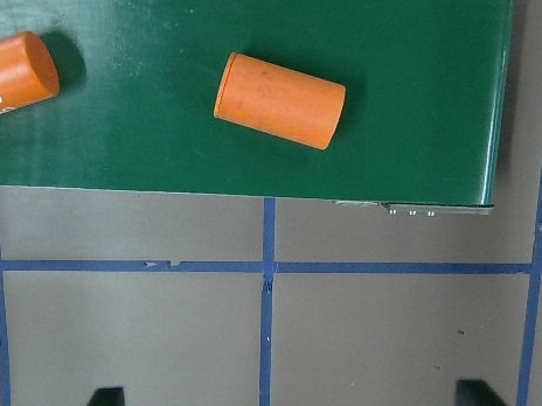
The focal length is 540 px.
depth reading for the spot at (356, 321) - 498 mm
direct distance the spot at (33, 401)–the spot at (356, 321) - 314 mm
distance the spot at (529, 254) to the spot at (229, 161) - 285 mm
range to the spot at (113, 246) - 479 mm
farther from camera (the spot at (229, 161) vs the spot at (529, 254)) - the spot at (529, 254)
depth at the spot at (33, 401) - 505 mm
